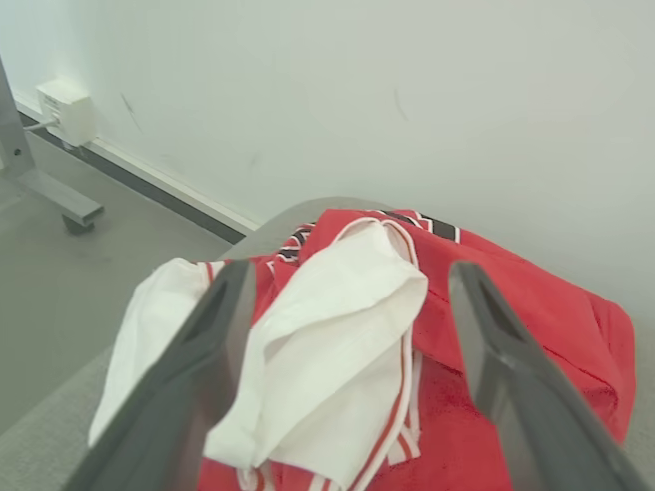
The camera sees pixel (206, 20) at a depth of 24.6 inches.
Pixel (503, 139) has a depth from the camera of 19.5 inches.
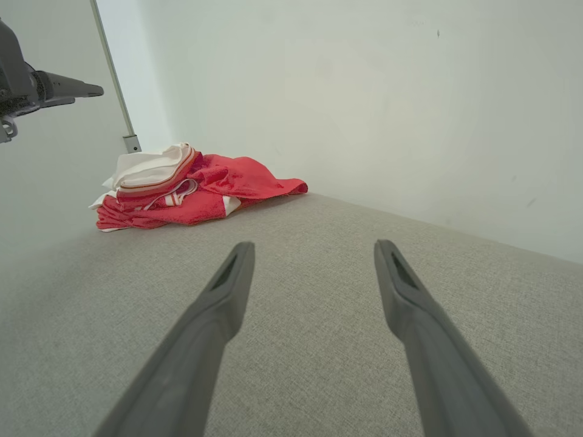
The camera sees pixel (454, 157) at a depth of 19.3 inches.
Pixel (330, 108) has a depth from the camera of 24.8 inches.
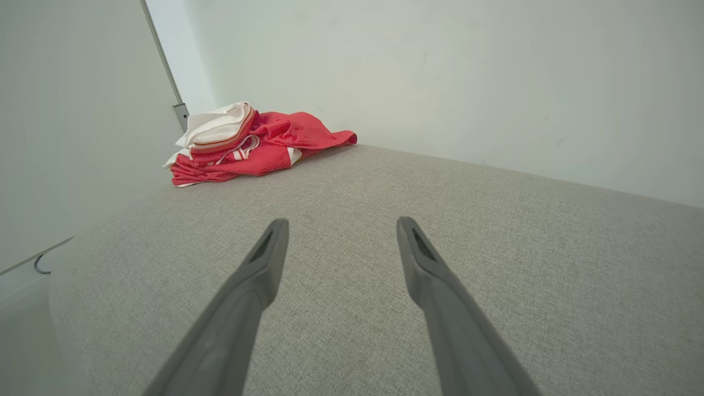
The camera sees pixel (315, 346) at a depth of 7.3 inches.
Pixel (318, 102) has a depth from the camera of 30.0 inches.
